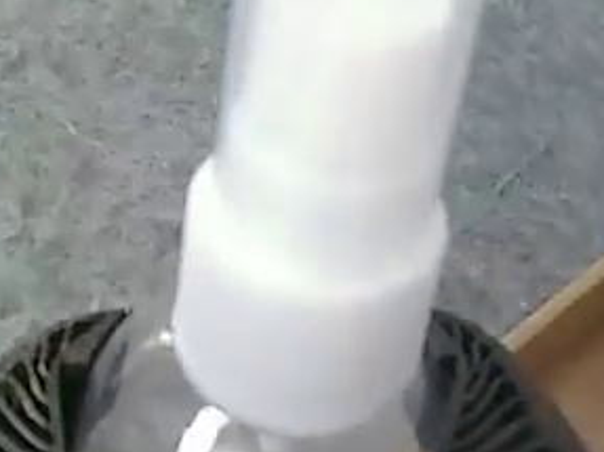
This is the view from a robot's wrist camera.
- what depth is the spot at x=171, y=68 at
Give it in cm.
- 45 cm
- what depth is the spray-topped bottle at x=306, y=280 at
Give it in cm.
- 9 cm
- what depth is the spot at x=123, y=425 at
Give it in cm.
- 11 cm
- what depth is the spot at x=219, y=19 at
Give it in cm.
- 47 cm
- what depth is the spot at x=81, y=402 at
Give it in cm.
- 12 cm
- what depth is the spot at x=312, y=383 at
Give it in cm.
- 10 cm
